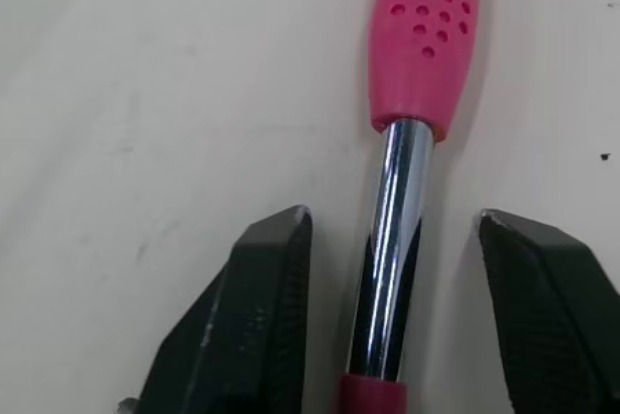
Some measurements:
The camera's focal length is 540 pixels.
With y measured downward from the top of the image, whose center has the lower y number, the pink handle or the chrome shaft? the pink handle
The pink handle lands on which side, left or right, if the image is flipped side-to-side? left
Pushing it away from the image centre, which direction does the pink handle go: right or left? right
